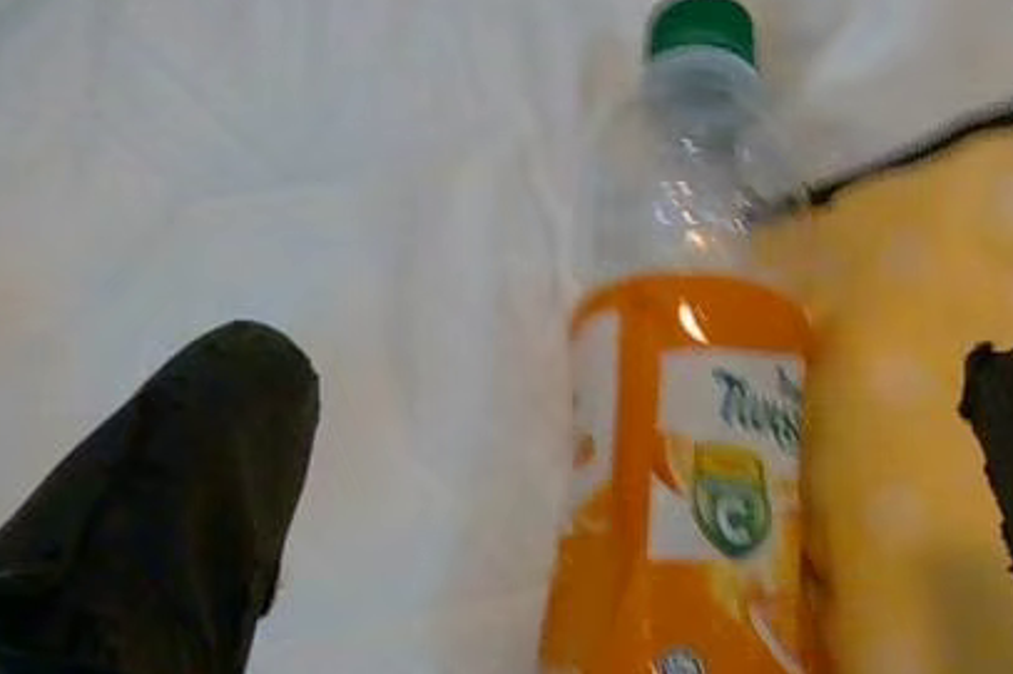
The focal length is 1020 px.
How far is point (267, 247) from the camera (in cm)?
25.6
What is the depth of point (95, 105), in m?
0.276
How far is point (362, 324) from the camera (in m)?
0.246
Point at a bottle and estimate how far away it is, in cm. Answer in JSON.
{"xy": [680, 662], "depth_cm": 16.9}
